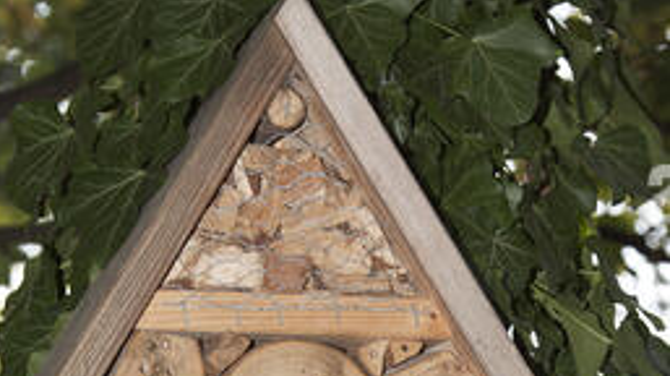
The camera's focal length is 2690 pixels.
Looking through the camera, the wooden roof is about 1.2 m away.
Relative to the camera, the wooden plank at [454, 288] sits at a depth of 1.2 m.
